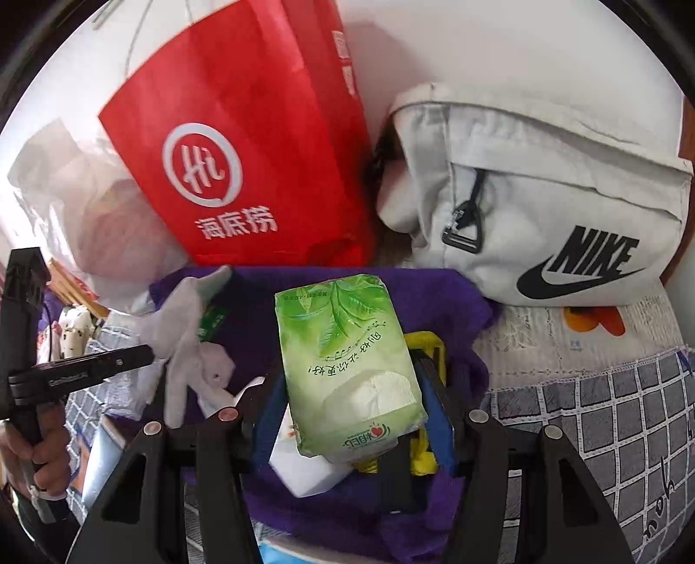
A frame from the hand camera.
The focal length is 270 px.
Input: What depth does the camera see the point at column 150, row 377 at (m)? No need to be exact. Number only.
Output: 0.21
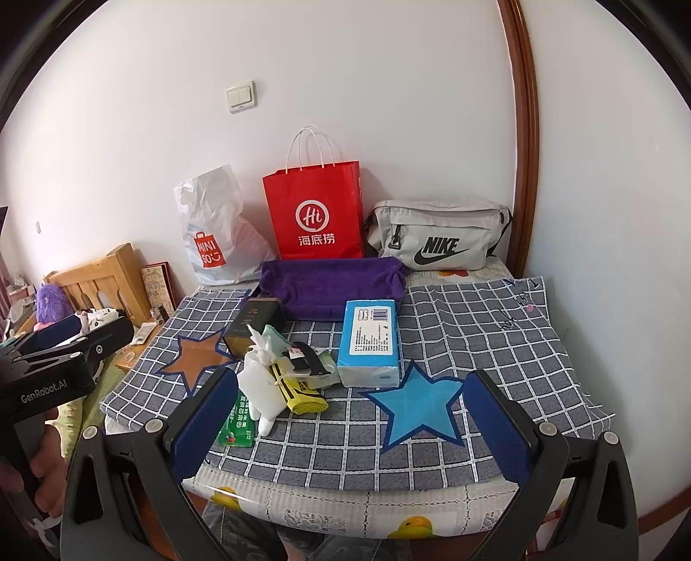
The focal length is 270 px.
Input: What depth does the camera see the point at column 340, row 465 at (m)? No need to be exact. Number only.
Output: 0.29
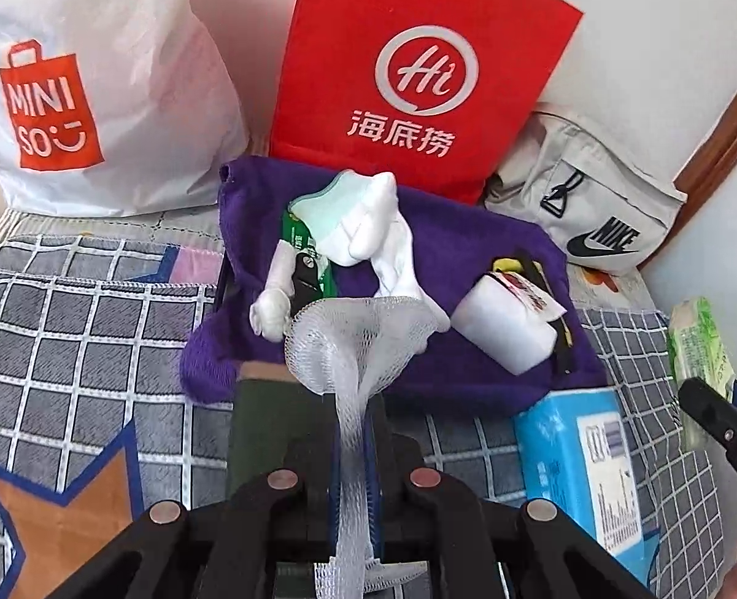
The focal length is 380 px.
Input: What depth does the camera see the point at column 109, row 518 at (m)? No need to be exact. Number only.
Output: 0.16
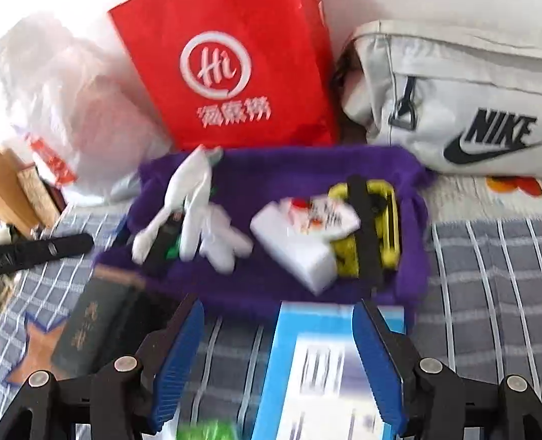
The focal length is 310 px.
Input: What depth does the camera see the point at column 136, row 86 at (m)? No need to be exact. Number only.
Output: 0.47
